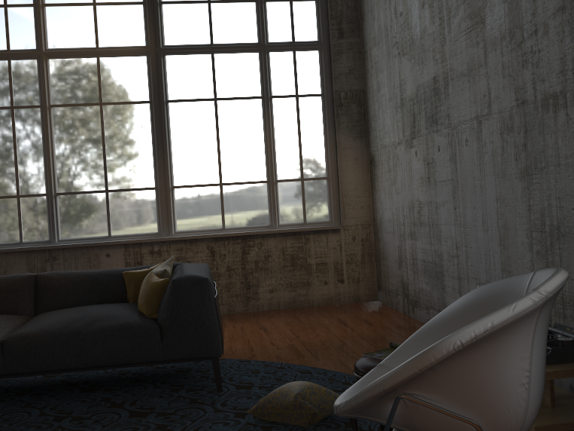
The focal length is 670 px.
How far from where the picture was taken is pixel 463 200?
18.4 ft

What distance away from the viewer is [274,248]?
8153mm

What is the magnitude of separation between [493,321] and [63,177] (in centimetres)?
685

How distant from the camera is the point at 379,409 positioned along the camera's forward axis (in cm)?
208

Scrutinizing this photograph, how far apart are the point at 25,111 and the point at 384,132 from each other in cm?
418

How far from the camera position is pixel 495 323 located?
1840mm

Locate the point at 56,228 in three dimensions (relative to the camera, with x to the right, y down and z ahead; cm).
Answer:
(-271, 15, 782)

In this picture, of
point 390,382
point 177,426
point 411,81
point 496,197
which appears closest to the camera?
point 390,382

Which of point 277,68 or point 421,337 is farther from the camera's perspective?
point 277,68

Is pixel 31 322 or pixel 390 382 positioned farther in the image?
pixel 31 322

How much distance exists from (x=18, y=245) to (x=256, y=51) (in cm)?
365

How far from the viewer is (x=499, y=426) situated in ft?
6.64

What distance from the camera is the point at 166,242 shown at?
796 cm

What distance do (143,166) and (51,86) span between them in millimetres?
1409

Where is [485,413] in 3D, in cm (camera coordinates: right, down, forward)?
(59, 59, 200)

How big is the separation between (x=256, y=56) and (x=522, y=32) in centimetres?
426

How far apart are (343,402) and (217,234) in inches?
232

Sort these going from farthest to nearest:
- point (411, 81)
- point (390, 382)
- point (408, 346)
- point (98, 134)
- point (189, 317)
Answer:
point (98, 134)
point (411, 81)
point (189, 317)
point (408, 346)
point (390, 382)

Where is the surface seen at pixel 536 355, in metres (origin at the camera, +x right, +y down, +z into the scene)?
(0.77, 0.43, 2.05)

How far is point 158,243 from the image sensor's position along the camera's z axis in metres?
7.95

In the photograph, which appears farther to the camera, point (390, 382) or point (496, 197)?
point (496, 197)

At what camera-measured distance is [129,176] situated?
7960mm

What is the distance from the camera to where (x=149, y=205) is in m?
7.99
